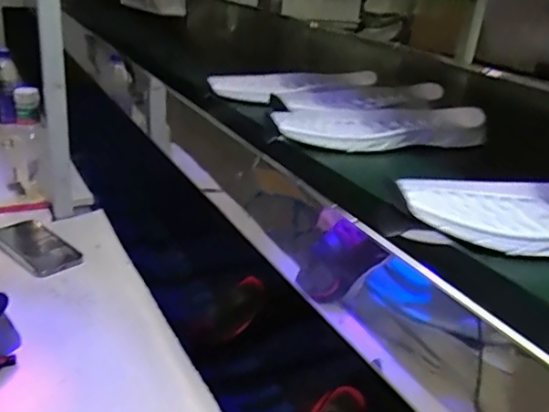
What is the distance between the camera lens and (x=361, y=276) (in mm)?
869

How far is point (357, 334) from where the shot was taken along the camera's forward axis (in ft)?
2.55

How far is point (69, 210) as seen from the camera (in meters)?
1.04

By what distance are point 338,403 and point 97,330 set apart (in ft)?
1.08

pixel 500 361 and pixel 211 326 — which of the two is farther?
pixel 500 361

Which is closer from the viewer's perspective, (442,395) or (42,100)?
(442,395)

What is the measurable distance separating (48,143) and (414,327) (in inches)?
29.65

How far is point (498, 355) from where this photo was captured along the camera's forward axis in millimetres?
1033

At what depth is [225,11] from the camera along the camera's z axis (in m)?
2.73

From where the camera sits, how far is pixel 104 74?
146.5 cm

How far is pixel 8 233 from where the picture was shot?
925 millimetres

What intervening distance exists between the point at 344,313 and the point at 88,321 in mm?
373

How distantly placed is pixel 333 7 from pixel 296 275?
1.52 metres

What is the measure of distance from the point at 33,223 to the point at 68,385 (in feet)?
1.36

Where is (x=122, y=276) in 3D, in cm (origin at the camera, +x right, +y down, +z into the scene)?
(-23.4, 10.9, 83.5)

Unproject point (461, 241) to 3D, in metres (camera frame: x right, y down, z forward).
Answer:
(0.123, 0.023, 0.357)

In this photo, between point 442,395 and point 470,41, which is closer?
point 442,395

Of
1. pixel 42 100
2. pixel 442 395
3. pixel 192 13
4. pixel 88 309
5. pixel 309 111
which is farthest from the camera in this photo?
pixel 192 13

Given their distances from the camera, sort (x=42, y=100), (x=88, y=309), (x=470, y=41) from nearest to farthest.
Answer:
(x=88, y=309), (x=42, y=100), (x=470, y=41)

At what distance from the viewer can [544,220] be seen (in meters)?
0.40

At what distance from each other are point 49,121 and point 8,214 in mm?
185

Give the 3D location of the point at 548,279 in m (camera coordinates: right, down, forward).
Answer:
(0.172, 0.046, 0.341)

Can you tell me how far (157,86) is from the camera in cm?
103.9
